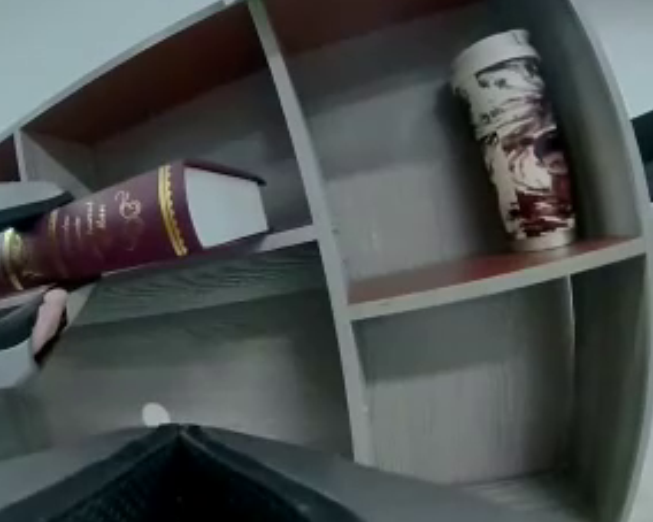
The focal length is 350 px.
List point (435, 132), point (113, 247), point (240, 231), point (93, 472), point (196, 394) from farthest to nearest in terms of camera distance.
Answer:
point (196, 394), point (435, 132), point (240, 231), point (113, 247), point (93, 472)

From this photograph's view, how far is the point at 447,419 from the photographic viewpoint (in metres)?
0.409

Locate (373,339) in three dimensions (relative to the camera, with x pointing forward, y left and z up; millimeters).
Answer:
(407, -55, -87)

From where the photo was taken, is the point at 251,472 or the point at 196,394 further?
the point at 196,394

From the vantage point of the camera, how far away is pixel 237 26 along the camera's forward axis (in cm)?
28.1

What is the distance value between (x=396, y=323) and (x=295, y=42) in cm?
32.6

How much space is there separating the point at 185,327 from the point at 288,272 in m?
0.163

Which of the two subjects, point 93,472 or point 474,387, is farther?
point 474,387

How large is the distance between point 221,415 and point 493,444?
34.1cm

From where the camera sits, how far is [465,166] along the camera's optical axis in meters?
0.382

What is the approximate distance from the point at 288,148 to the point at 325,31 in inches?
5.30

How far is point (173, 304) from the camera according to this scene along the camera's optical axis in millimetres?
402

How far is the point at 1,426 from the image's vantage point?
39.5 cm

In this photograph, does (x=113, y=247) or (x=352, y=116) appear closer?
(x=113, y=247)

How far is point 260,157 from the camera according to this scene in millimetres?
391

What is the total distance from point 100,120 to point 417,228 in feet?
1.306

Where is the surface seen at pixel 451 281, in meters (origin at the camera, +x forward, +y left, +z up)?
(0.280, -0.096, -0.016)

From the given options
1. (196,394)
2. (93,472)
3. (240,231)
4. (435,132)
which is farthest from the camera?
(196,394)

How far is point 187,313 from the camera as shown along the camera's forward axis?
0.422 m

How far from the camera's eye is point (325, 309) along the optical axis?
16.04 inches

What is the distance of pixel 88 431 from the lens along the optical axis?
45.8cm

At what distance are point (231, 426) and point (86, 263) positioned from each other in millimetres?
363

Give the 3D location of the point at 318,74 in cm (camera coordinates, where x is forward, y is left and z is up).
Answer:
(38.0, -0.1, 21.1)
